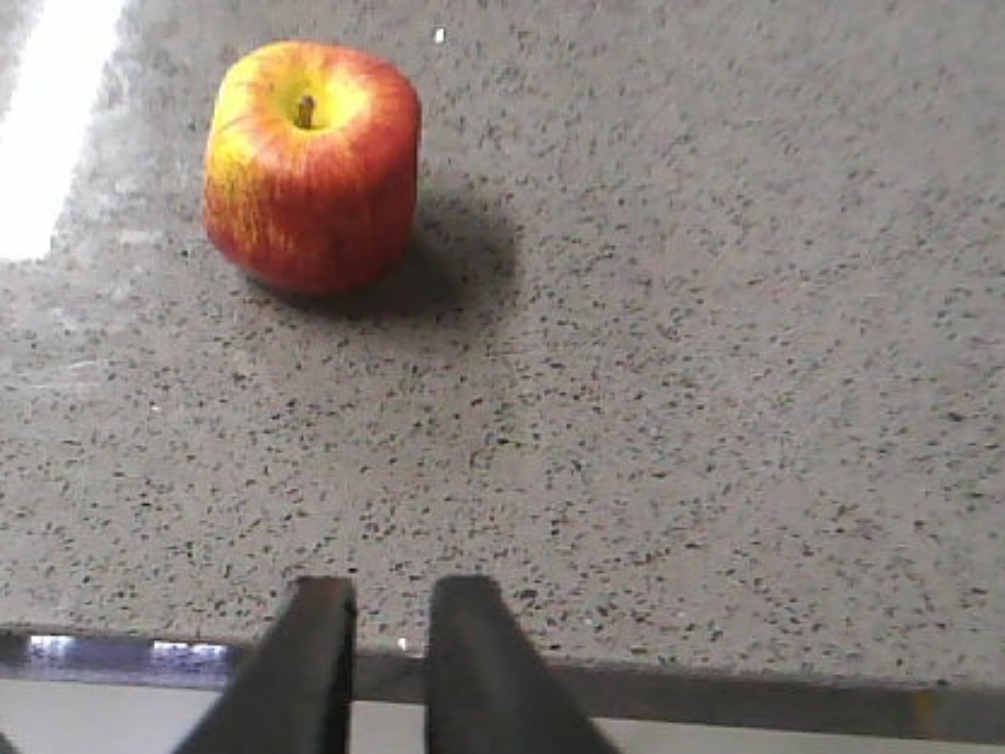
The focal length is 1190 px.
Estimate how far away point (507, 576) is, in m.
0.324
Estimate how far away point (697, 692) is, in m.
0.315
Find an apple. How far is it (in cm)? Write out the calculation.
Position in the image: (314, 126)
Opposite edges: (303, 292), (319, 44)
Span in the image = sqrt((319 - 303)**2 + (292 - 44)**2) = 249 px
Actual span ~ 7.4 cm
Depth = focal length * actual span / span in the image = 1190 * 7.4 / 249 = 35.4 cm
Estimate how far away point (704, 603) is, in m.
0.320
